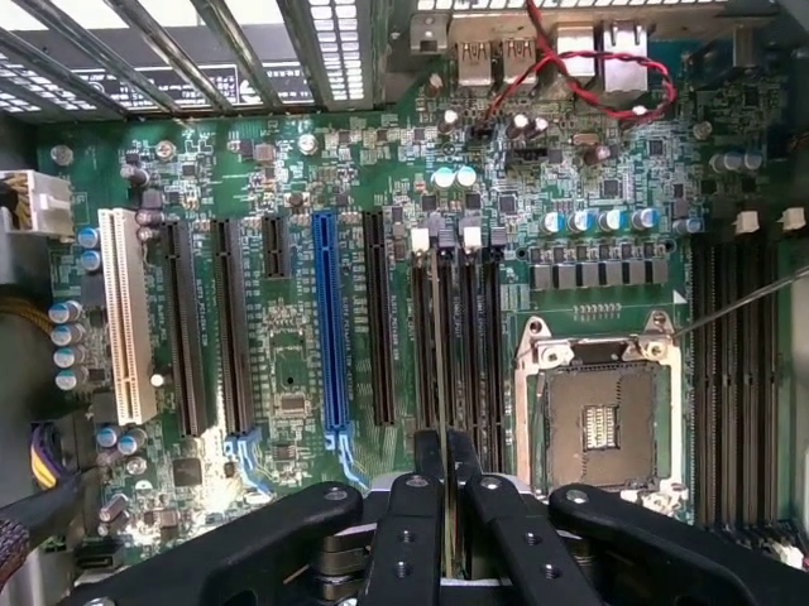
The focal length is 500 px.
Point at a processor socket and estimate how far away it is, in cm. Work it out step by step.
Location: (604, 422)
Edge pixels: (513, 410), (681, 405)
Size in the image = √((681 - 513)² + (410 - 405)²) = 168 px
Actual size ≈ 7.8 cm
Depth = focal length · actual size / size in the image = 500 · 7.8 / 168 = 23.2 cm
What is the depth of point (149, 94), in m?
0.182
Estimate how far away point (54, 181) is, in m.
0.195
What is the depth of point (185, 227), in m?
0.205
